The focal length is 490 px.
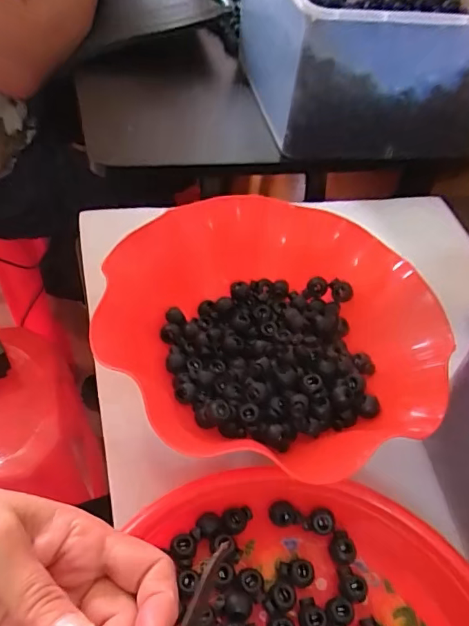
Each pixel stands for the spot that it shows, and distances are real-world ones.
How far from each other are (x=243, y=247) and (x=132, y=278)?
99mm

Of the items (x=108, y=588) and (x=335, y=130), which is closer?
(x=108, y=588)

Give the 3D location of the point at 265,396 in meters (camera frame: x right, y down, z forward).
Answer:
(0.019, 0.058, 0.325)

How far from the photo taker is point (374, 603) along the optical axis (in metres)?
0.26

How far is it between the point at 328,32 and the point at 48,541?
0.48m

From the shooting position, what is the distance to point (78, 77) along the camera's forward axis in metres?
0.67

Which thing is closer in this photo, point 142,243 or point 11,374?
point 142,243

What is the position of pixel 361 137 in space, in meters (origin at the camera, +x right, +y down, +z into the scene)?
(0.134, -0.183, 0.602)

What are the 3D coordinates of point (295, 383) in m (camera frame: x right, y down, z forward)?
(0.040, 0.050, 0.332)

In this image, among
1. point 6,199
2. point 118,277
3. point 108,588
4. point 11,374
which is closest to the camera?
point 108,588

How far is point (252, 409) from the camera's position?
0.32 meters

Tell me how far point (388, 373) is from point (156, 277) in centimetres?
18.1

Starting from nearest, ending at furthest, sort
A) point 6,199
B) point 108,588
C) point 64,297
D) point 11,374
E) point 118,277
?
point 108,588 < point 118,277 < point 11,374 < point 6,199 < point 64,297

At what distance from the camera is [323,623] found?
0.792 ft

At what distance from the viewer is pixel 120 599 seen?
0.18 metres

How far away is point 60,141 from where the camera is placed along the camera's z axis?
83.5cm

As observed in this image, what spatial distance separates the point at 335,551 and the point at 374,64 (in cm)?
47.1

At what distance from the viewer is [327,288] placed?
1.324ft

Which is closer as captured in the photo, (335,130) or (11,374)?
(335,130)

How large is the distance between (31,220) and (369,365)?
2.265ft

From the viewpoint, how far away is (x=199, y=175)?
1.951 ft

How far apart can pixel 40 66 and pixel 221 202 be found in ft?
1.30

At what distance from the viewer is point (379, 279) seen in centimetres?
39.2
